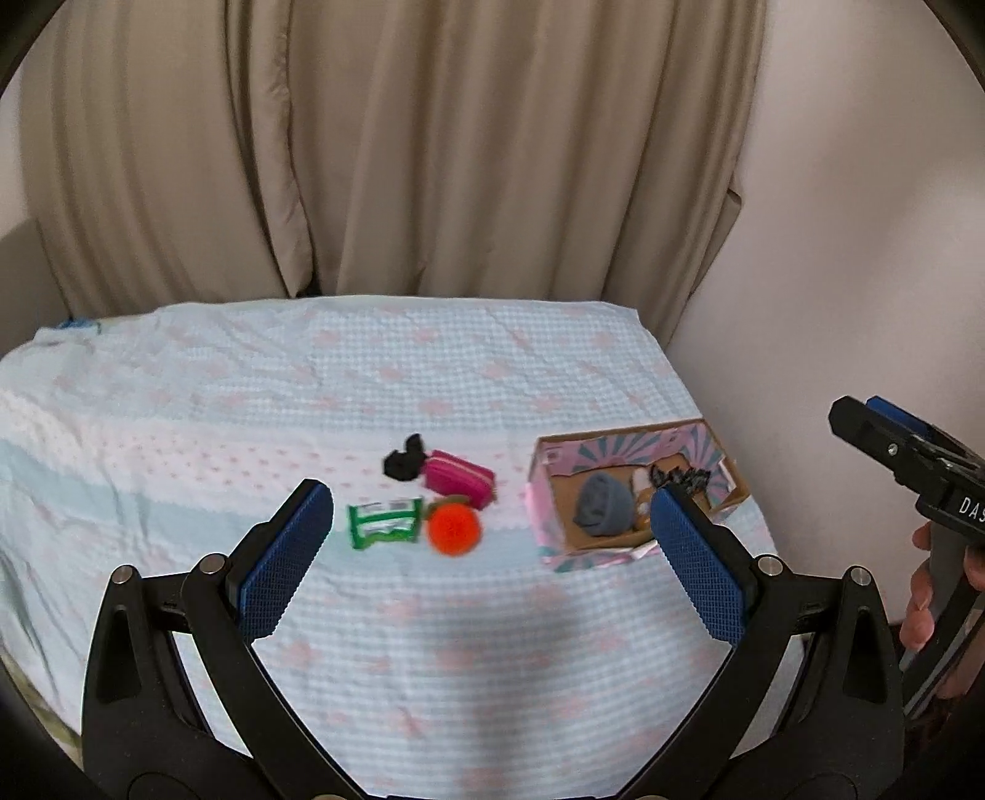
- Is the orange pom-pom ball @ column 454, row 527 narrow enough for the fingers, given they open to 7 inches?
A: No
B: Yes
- B
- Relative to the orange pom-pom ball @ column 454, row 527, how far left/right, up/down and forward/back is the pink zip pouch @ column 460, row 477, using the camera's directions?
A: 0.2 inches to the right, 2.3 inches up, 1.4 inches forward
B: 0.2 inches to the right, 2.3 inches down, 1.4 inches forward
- A
